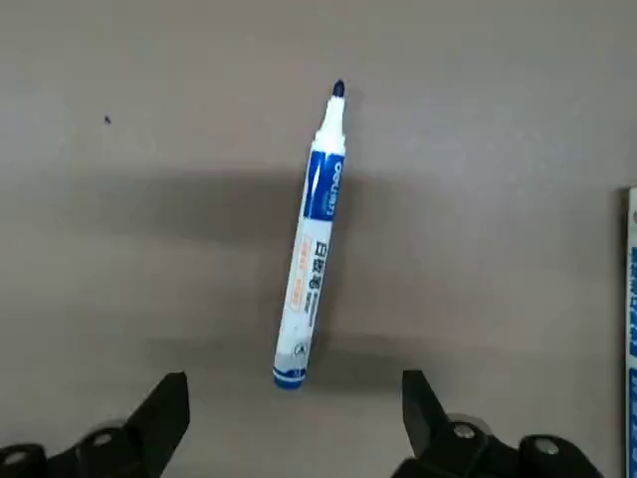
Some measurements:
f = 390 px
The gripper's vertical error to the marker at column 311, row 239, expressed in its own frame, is 5.4 cm up.
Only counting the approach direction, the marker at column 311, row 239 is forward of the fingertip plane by 1.6 cm.
